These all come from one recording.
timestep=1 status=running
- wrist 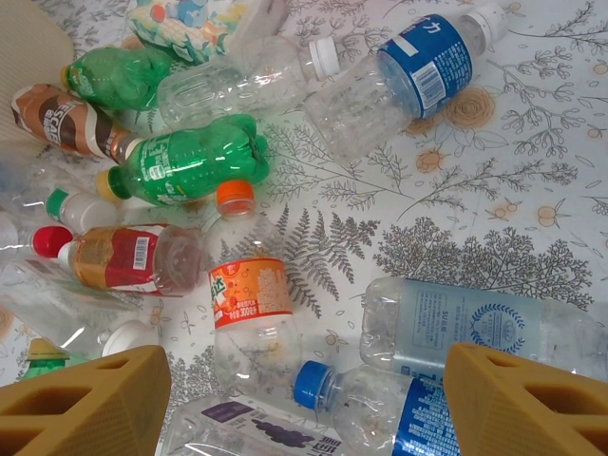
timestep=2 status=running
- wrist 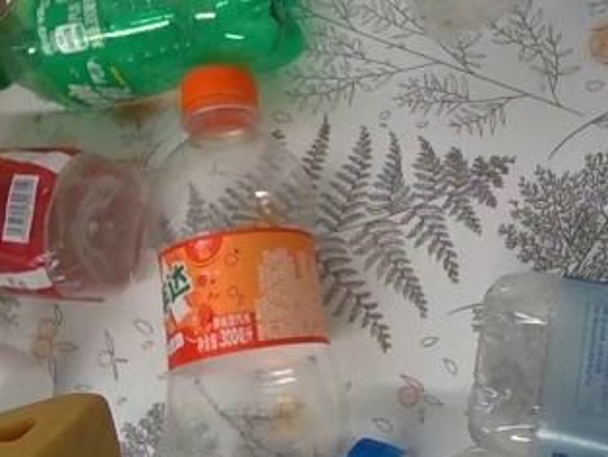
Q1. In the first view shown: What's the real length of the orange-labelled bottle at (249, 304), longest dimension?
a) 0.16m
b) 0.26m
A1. a

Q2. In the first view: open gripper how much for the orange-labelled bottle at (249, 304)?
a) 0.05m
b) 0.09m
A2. a

